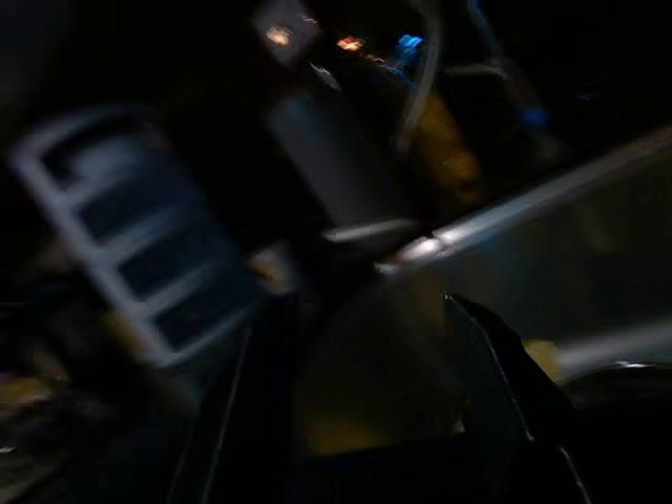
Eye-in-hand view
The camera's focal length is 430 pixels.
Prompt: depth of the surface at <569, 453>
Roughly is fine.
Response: approximately 6 centimetres

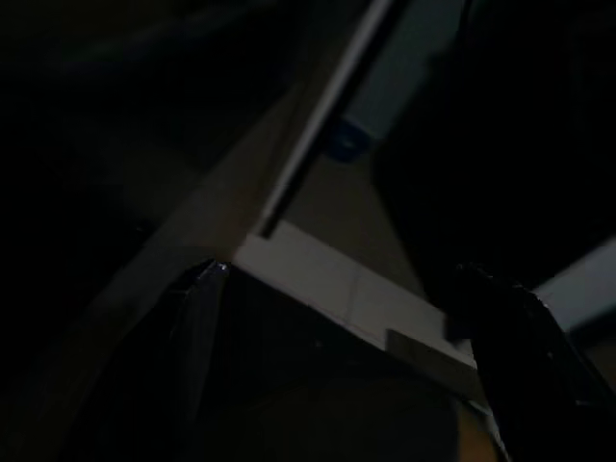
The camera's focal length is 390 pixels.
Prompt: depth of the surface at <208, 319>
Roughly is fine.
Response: approximately 10 centimetres

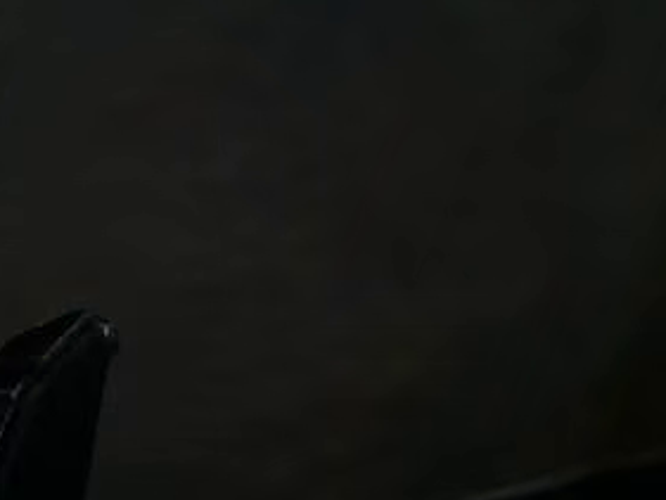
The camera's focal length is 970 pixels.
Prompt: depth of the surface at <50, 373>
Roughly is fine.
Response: approximately 9 centimetres

